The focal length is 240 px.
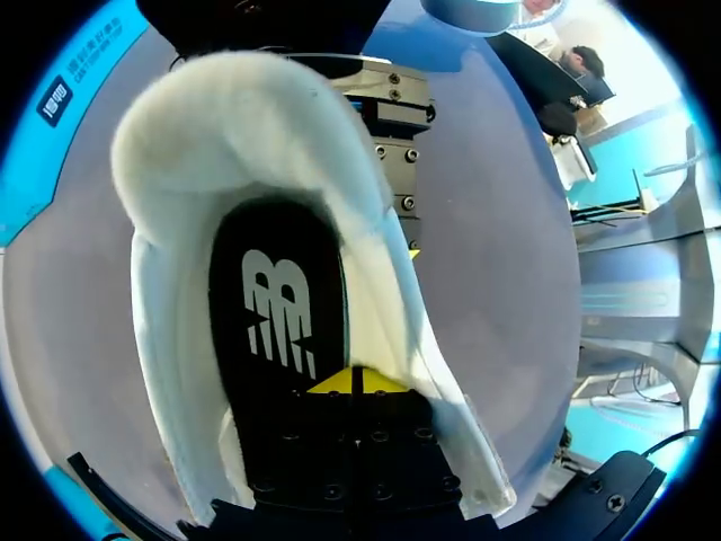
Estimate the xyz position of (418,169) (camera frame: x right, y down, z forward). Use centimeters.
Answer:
(4.5, -8.0, 16.4)

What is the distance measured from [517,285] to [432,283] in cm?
9.7

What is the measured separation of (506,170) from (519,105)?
0.174 meters

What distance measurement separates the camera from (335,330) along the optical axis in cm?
10.9

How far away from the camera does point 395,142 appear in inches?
3.27

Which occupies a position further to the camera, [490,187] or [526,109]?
[526,109]

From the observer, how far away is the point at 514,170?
0.642ft

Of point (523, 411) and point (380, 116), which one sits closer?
point (380, 116)

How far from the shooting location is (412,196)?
0.089m

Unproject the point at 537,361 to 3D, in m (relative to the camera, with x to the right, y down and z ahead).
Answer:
(0.191, 0.091, 0.189)

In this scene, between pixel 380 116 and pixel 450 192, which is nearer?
pixel 380 116

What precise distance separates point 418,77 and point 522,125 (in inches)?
10.82

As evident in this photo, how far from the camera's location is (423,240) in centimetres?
16.0

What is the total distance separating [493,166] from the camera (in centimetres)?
18.7

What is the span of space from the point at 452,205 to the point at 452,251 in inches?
1.45

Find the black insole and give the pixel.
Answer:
(281, 326)

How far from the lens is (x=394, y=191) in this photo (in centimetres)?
8.7

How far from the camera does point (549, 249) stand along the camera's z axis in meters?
0.202

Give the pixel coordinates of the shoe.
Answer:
[169,293]
